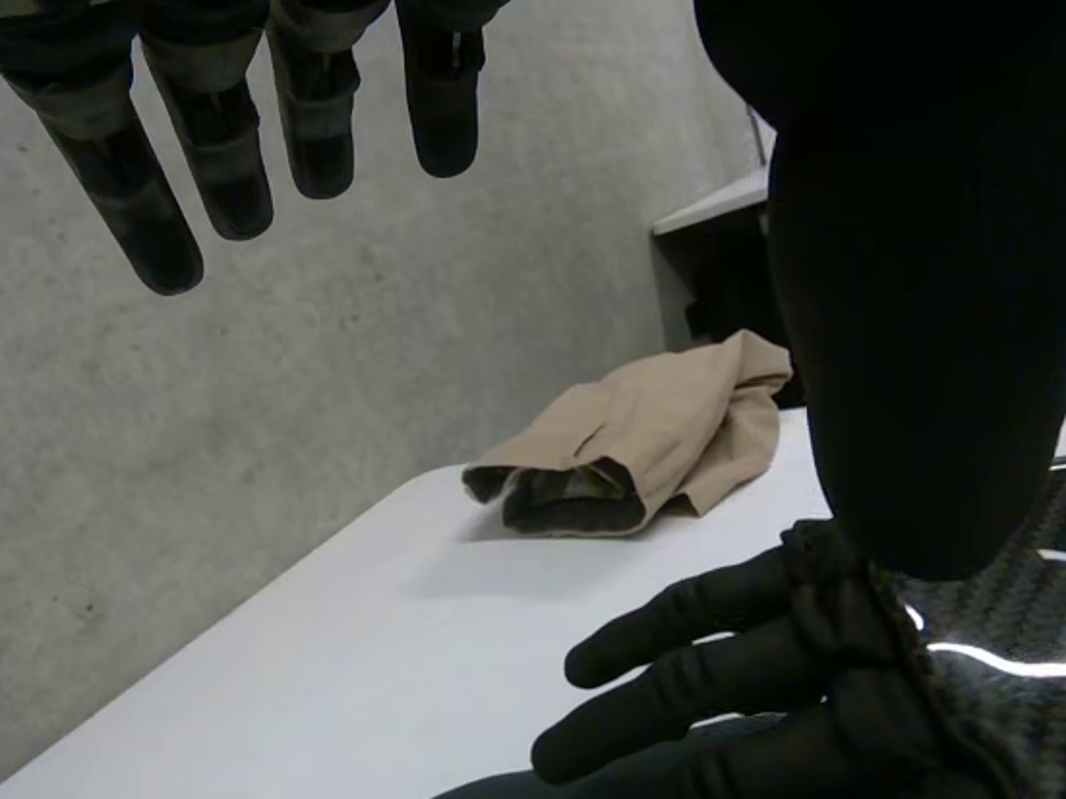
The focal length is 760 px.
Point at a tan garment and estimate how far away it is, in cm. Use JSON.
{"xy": [670, 426], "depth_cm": 55.2}
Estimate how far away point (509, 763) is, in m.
0.374
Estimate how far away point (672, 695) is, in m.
0.196
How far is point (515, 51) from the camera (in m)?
1.305
